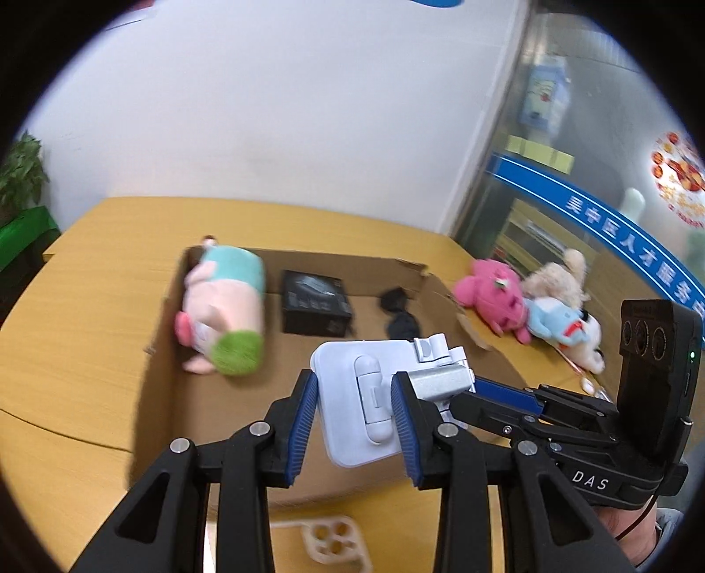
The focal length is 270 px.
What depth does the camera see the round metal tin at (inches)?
Not found.
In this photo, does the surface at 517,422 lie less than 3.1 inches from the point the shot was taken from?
No.
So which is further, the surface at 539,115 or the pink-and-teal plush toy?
The surface at 539,115.
